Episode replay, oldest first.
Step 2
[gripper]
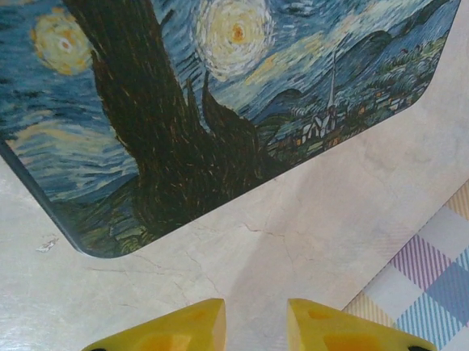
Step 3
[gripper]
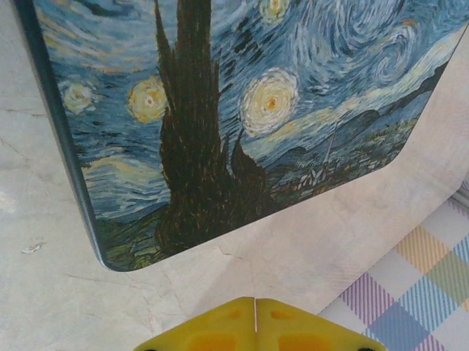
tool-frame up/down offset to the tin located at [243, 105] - Up by 0.054 m
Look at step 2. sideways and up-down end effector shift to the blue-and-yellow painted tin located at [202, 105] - Left by 0.015 m, up by 0.056 m
